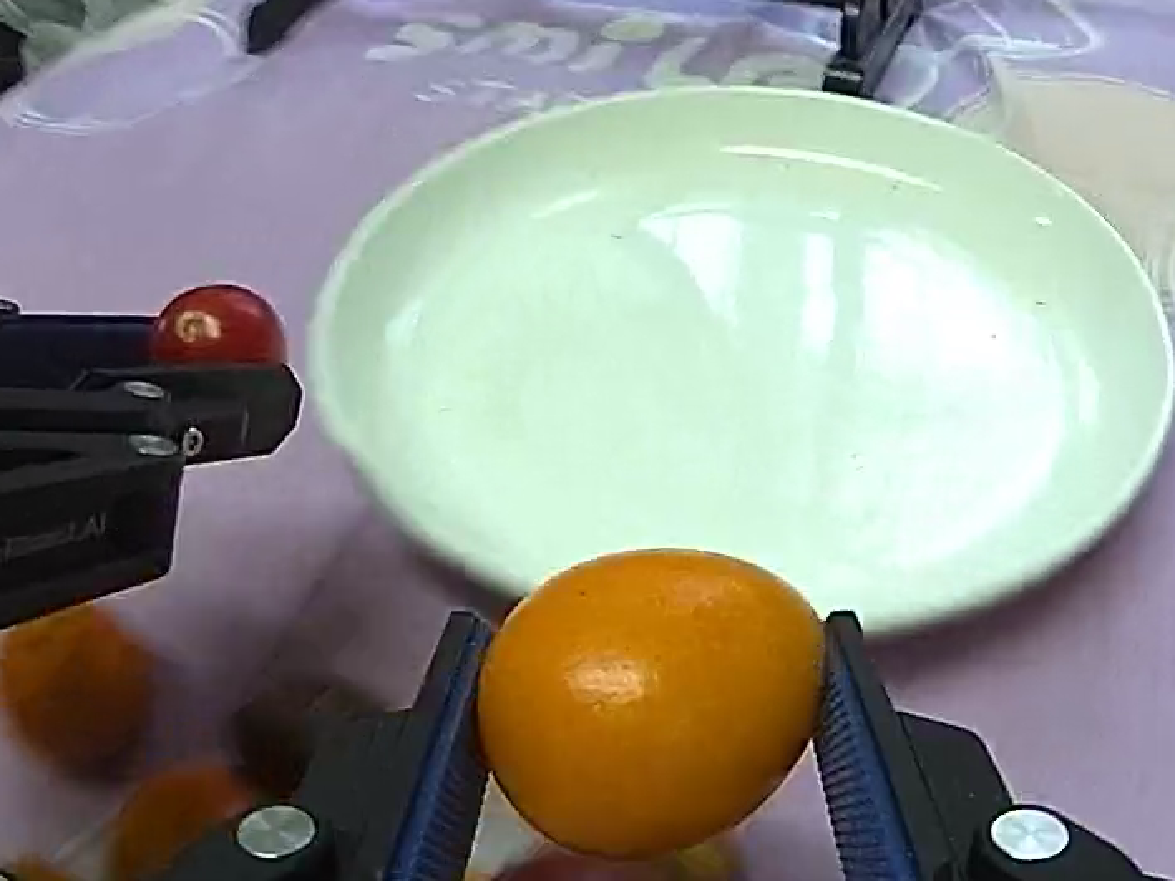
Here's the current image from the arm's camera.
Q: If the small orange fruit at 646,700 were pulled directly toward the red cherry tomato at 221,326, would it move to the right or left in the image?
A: left
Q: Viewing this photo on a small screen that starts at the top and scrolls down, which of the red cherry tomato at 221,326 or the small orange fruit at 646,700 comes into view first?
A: the red cherry tomato
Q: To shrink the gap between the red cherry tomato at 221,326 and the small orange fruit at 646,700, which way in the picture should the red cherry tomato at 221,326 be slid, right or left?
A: right
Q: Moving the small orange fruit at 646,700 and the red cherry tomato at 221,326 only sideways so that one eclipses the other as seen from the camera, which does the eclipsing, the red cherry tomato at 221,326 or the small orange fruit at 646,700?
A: the small orange fruit
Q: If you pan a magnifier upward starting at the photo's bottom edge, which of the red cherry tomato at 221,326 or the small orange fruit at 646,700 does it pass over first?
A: the small orange fruit
